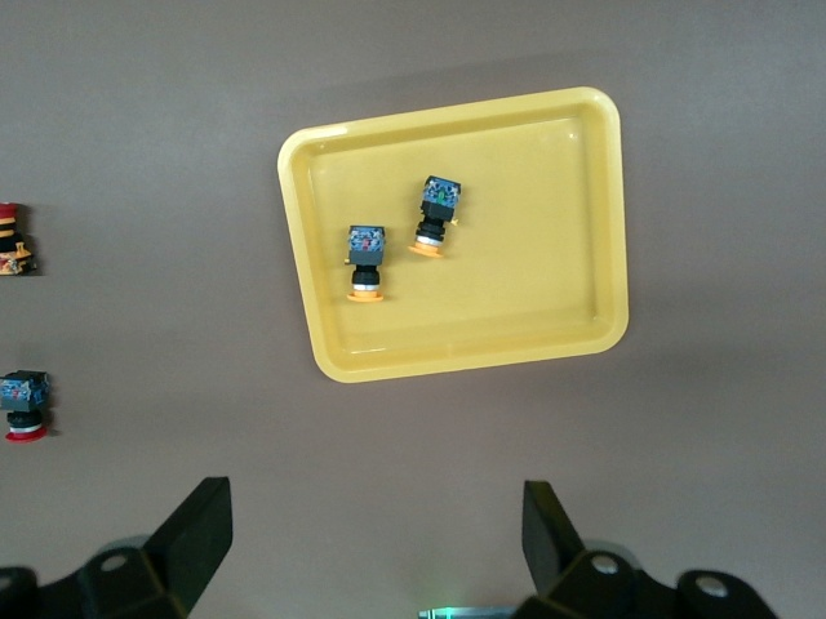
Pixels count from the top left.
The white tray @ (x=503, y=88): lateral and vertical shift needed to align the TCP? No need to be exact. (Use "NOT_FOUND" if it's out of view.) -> NOT_FOUND
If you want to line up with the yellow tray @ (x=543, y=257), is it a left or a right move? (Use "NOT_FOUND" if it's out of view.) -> Right
